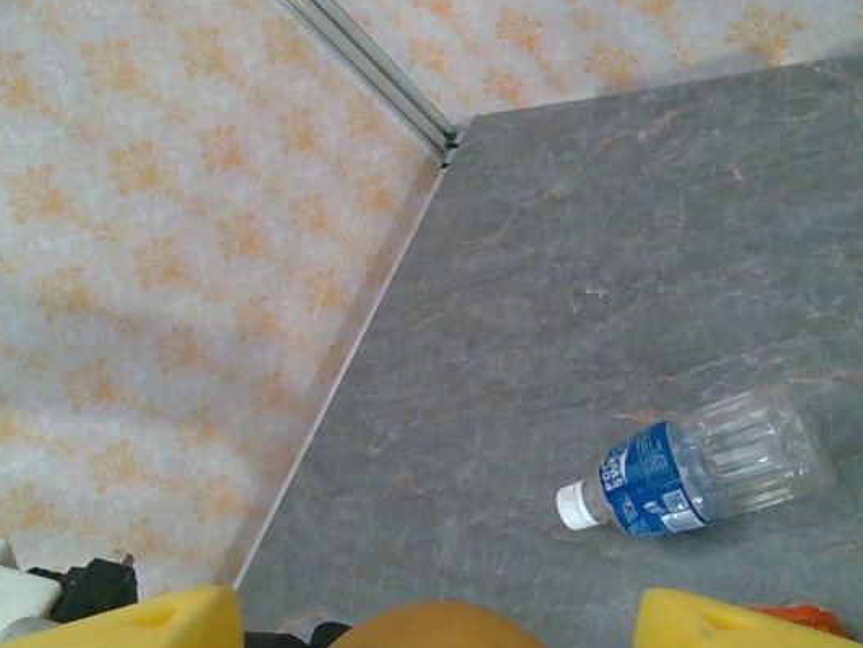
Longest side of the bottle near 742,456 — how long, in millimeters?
~162 mm
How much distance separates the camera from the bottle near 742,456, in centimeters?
~34.9 cm
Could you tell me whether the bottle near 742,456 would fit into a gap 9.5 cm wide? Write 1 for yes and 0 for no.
1
